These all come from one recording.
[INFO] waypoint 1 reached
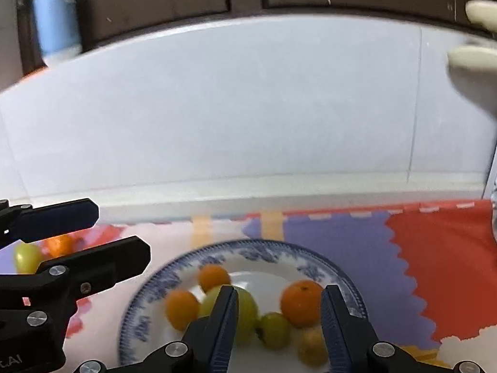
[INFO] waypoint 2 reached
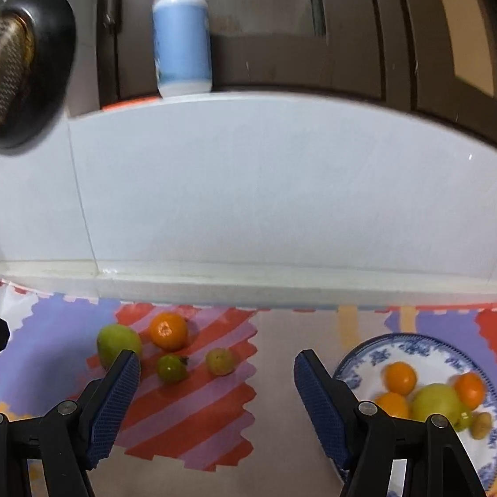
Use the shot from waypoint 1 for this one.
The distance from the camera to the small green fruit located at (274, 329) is 21.6 cm.
